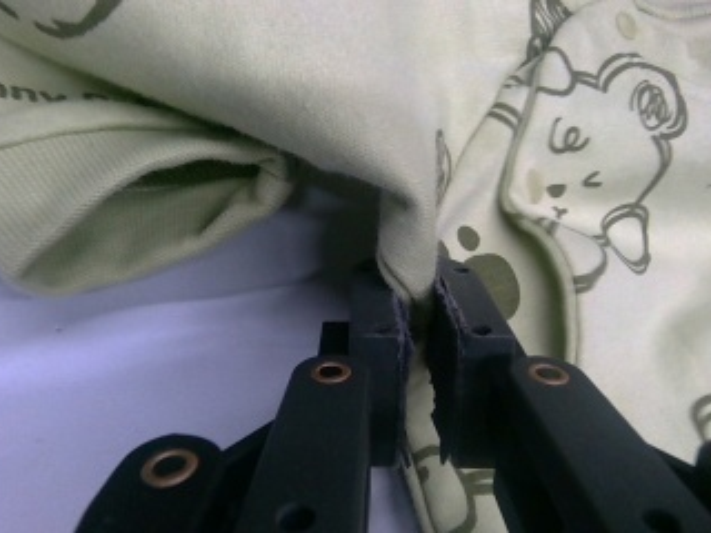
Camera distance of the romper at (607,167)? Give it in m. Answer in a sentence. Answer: The range from the camera to the romper at (607,167) is 0.143 meters.
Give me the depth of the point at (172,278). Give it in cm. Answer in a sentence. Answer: From the viewpoint of this photo, the point at (172,278) is 10.4 centimeters away.
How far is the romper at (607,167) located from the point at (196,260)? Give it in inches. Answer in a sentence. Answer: The Euclidean distance from the romper at (607,167) to the point at (196,260) measures 4.7 inches.
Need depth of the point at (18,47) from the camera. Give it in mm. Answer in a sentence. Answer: In camera coordinates, the point at (18,47) has a depth of 83 millimeters.
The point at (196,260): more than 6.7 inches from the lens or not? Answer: no
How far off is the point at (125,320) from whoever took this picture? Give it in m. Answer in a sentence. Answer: In camera coordinates, the point at (125,320) has a depth of 0.097 meters.
